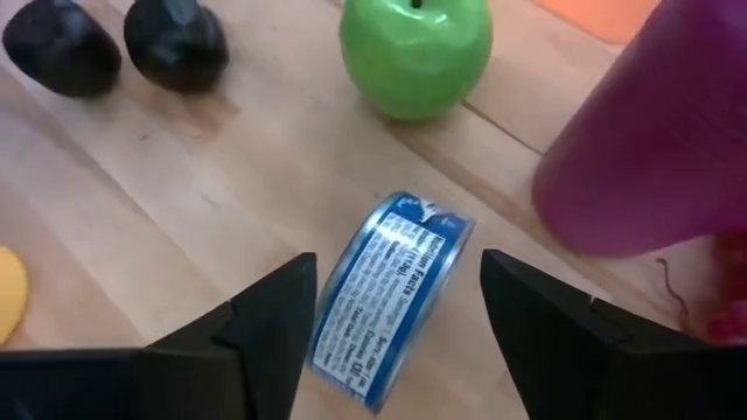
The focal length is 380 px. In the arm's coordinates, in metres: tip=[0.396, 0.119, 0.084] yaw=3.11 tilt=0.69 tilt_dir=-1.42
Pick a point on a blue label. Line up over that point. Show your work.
Blue label: pixel (391, 298)
Where the gripper would land: (410, 276)
Error right in the picture ≈ -0.006 m
Error up in the picture ≈ -0.006 m
Picture right, in the arm's axes = (cos(yaw), sin(yaw)) = (cos(3.11), sin(3.11)) = (-1.000, 0.032)
Picture up, in the arm's axes = (-sin(yaw), cos(yaw)) = (-0.032, -1.000)
Move = error right × picture right + error up × picture up = -0.006 × (-1.000, 0.032) + (-0.006) × (-0.032, -1.000) = (0.006, 0.006) m
Target = tip + move = (0.396, 0.119) + (0.006, 0.006) = (0.402, 0.125) m
Distance to move = √(0.006² + 0.006²) = 0.008 m
Lined up before the move (within 0.02 m)? 0.008 < 0.02, so yes
